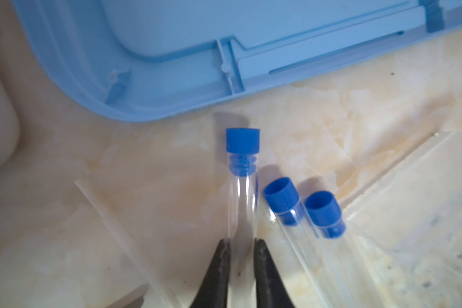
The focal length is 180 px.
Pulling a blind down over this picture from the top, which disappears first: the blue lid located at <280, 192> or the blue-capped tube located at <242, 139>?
the blue-capped tube

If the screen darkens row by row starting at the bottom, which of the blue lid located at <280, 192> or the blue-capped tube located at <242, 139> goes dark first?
the blue lid

